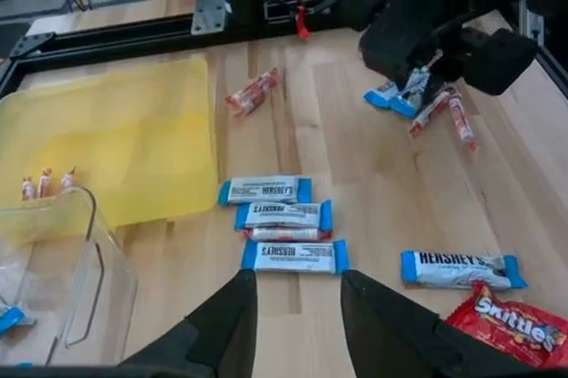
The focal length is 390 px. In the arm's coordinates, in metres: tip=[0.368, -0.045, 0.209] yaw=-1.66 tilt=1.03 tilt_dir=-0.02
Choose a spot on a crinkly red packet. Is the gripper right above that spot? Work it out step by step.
Crinkly red packet: pixel (536, 335)
Where the gripper would land: below the picture
Gap right in the picture: about 0.165 m
Gap up in the picture: about 0.055 m
Picture right, in the arm's axes = (cos(yaw), sin(yaw)) = (cos(-1.66), sin(-1.66)) = (-0.089, -0.996)
Picture up, in the arm's axes = (-sin(yaw), cos(yaw)) = (0.996, -0.089)
Move = gap right * picture right + gap up * picture up = 0.165 * (-0.089, -0.996) + 0.055 * (0.996, -0.089) = (0.040, -0.169) m
New position = tip + move = (0.368, -0.045) + (0.040, -0.169) = (0.408, -0.214) m
Length of the move = sqrt(0.040^2 + (-0.169)^2) = 0.174 m
Lined up (within 0.02 m)? 0.174 >= 0.02, so no
